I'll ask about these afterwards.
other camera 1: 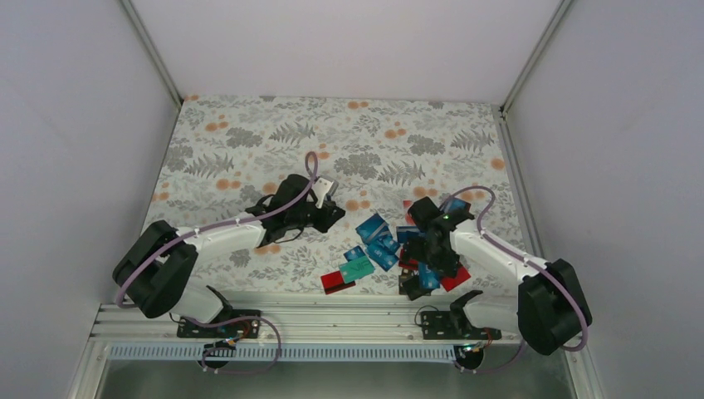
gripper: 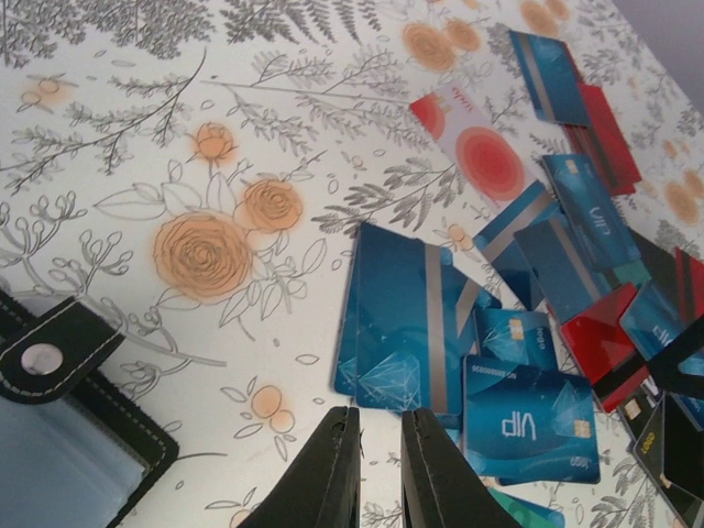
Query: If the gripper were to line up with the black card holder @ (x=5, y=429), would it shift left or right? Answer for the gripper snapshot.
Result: left
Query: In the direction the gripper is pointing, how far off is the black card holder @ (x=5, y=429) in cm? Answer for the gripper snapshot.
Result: approx. 3 cm
